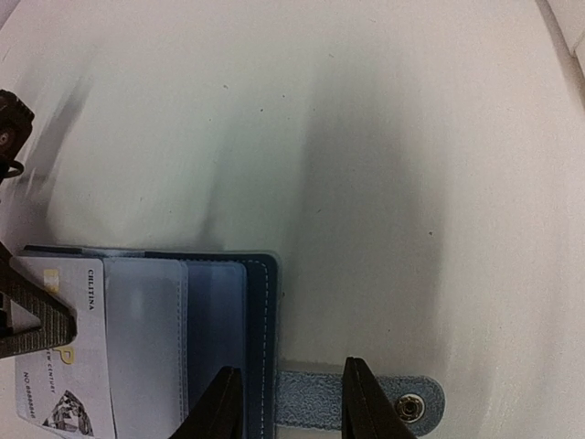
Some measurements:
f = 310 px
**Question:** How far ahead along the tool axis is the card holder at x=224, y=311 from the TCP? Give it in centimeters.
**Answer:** around 2.1cm

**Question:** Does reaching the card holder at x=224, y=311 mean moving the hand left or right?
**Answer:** left

